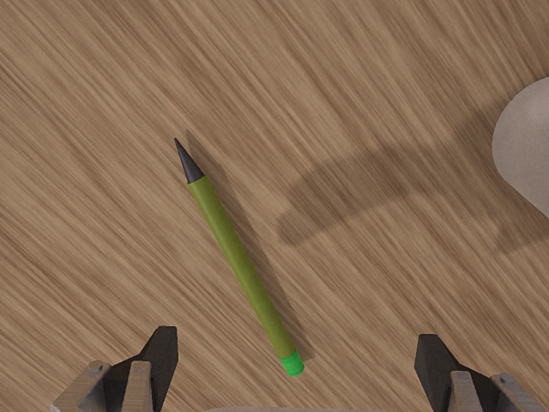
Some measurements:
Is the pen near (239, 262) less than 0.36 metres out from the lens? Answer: Yes.
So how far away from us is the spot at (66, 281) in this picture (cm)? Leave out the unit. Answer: 22.6
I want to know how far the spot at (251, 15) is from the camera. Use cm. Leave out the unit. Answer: 18.1
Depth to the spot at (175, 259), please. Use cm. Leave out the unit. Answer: 22.0
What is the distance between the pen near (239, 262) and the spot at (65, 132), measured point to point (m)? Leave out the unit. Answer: 0.102
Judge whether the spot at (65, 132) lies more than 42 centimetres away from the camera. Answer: No.
